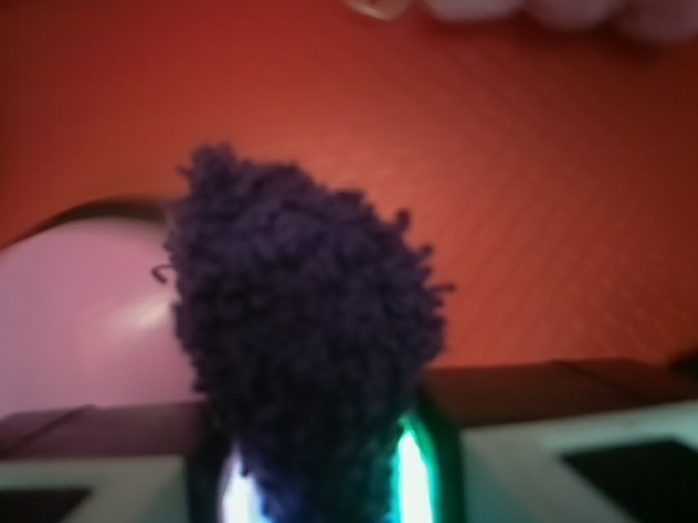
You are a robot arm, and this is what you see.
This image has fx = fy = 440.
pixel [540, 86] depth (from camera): 0.138 metres
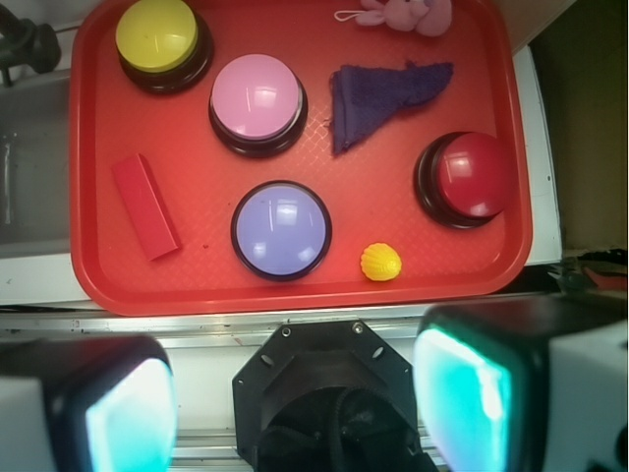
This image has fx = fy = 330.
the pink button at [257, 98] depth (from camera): 0.268 metres
